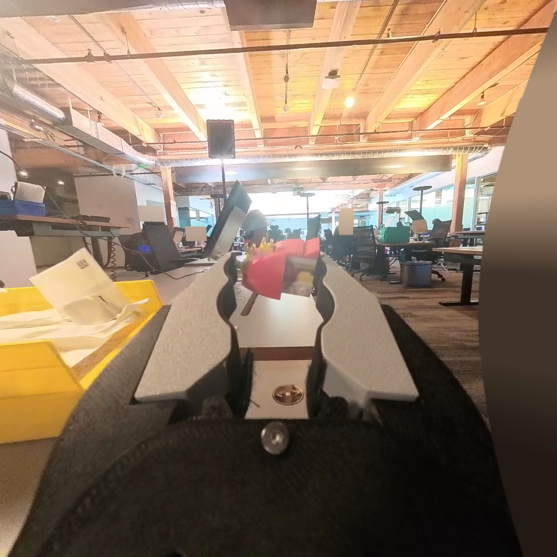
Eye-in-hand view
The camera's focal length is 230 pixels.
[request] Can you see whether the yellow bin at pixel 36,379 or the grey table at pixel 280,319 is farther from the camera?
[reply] the grey table
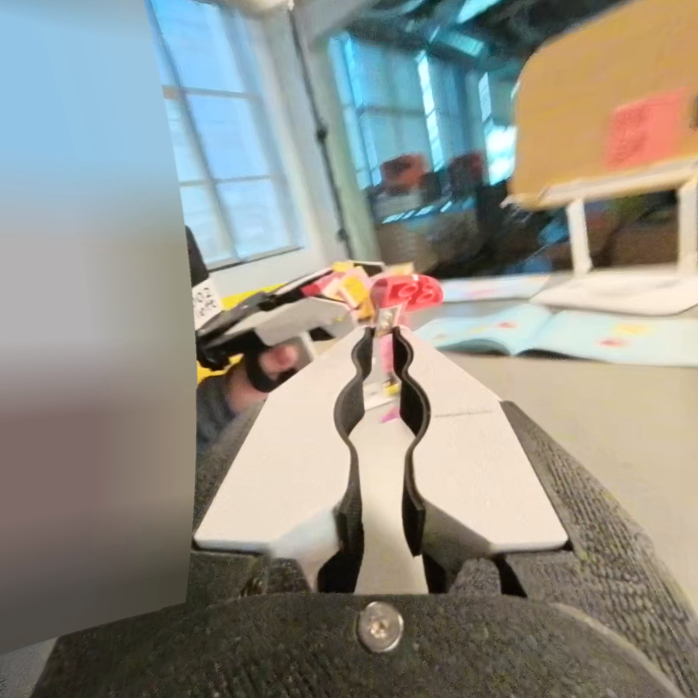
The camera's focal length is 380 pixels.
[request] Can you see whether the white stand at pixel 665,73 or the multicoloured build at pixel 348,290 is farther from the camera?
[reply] the white stand
